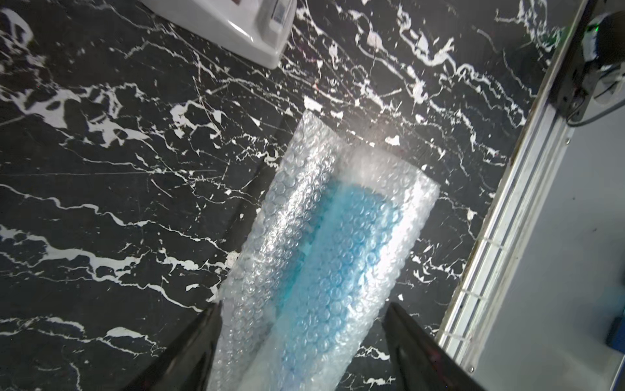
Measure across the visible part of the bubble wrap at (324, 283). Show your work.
True size ≈ 13.1 cm
Opposite edges: (244, 244), (379, 310)
Size in the image = √((379 − 244)² + (310 − 244)²) = 150 px
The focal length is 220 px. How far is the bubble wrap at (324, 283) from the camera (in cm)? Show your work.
Distance = focal length × true size / size in the image = 220 × 13.1 / 150 = 19.2 cm
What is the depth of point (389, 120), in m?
0.240
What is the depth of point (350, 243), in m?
0.190
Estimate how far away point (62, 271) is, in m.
0.172
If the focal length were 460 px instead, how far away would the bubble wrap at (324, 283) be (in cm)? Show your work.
Distance = focal length × true size / size in the image = 460 × 13.1 / 150 = 40.2 cm
